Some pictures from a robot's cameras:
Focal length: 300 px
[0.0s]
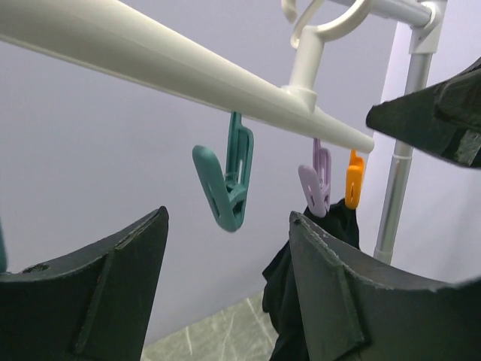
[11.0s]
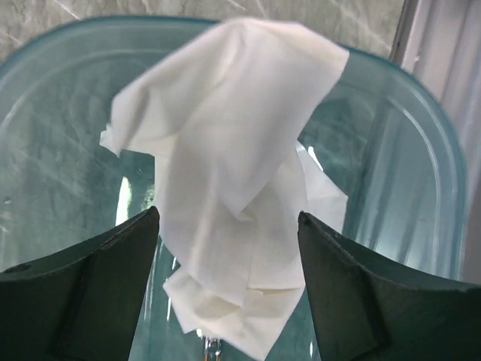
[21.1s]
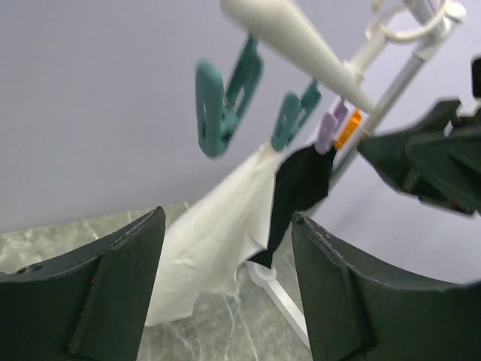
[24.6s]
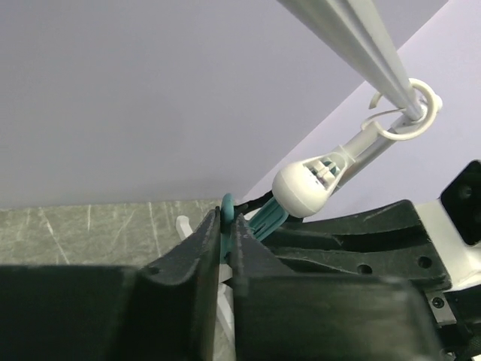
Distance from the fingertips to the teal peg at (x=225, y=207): 8mm.
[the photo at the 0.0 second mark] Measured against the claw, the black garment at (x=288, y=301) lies right.
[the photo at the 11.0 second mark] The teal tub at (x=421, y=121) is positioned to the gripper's right.
